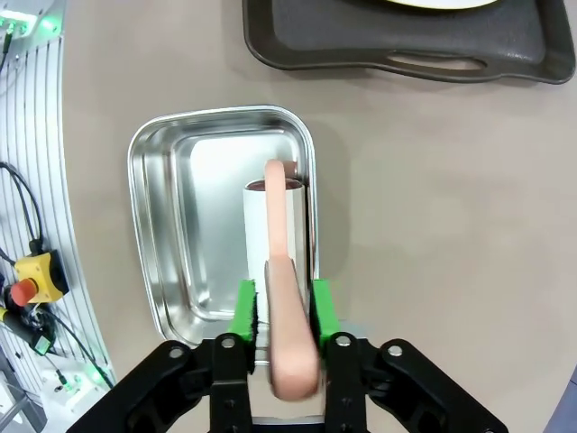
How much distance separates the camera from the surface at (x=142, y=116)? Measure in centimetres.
25.6
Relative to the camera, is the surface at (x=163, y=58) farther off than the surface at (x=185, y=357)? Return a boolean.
True
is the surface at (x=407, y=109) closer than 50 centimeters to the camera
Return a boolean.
True
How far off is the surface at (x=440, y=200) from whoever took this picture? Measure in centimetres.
25.3
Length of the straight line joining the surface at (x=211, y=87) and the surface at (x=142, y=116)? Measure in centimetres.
6.7
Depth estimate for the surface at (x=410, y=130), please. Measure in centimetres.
24.2
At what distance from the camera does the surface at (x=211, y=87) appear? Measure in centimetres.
24.7
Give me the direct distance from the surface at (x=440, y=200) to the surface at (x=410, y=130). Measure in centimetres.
6.4
